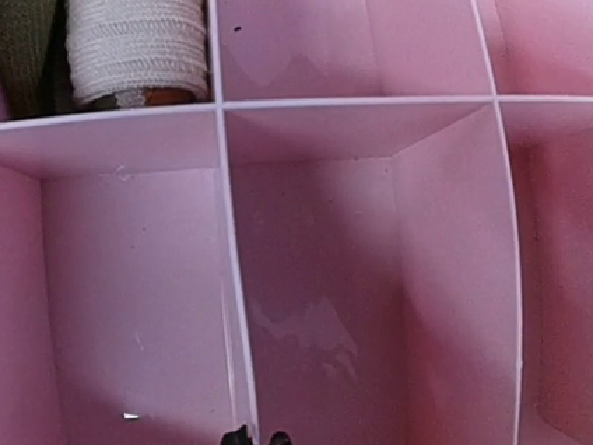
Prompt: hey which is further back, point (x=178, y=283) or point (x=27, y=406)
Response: Point (x=178, y=283)

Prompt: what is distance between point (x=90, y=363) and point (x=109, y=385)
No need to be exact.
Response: 0.01 m

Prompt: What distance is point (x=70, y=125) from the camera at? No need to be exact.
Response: 0.08 m

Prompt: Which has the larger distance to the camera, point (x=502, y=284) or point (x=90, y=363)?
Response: Point (x=90, y=363)

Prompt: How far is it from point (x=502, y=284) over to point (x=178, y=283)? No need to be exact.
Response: 0.09 m

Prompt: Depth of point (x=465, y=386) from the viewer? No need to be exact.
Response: 0.11 m

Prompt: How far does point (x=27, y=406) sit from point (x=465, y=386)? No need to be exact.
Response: 0.11 m

